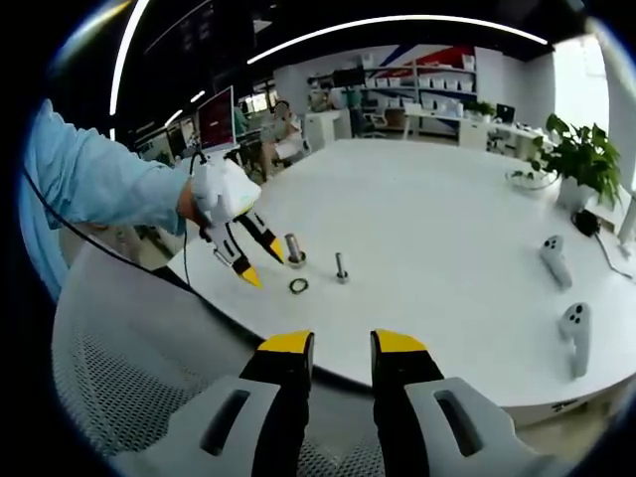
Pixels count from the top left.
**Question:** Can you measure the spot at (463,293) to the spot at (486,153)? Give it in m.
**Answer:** roughly 0.986 metres

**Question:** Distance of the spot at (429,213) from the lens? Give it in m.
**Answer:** roughly 0.472 metres

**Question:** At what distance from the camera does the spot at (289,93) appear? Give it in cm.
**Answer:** roughly 484.0 centimetres

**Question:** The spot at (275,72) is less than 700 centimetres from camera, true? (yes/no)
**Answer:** yes

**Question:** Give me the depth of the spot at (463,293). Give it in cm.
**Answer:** roughly 28.4 centimetres

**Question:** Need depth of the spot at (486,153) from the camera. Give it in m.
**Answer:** roughly 0.838 metres

